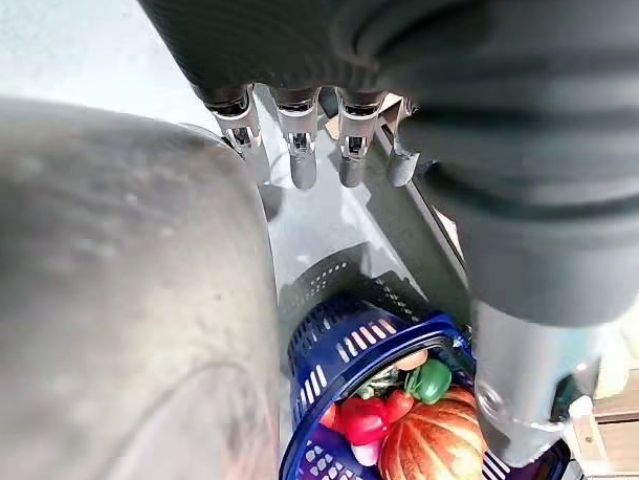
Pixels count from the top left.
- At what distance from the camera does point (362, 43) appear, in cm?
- around 6.5 cm
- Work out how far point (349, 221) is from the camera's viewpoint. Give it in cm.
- around 59.4 cm
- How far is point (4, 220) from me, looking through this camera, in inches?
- around 3.3 in
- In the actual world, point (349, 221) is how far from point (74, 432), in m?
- around 0.539 m
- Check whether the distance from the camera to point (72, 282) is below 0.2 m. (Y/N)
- Y
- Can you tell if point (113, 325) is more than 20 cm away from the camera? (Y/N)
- N
